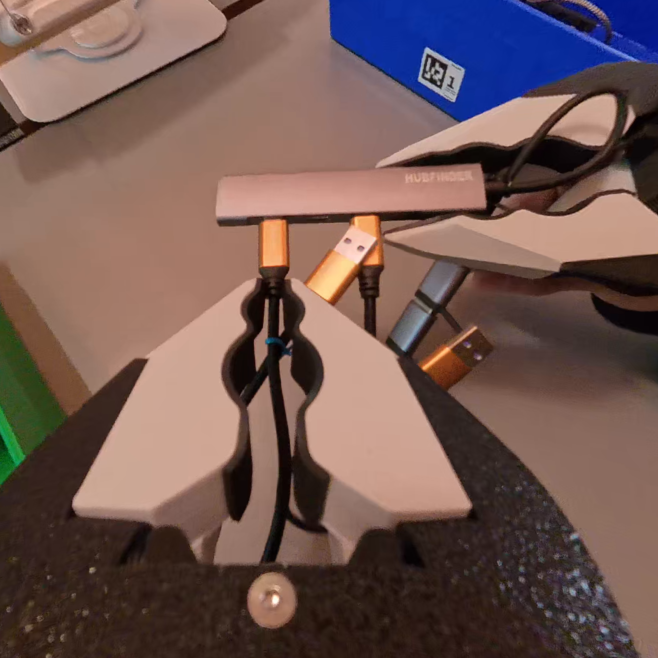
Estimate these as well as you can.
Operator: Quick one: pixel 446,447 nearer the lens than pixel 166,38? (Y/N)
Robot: Y
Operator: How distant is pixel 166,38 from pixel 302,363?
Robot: 44.8 cm
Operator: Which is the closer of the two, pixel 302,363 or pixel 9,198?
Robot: pixel 302,363
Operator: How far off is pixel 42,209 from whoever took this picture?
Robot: 31.0 cm
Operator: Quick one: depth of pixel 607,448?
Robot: 27.4 cm
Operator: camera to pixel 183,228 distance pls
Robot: 31.3 cm
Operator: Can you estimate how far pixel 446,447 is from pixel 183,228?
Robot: 29.3 cm
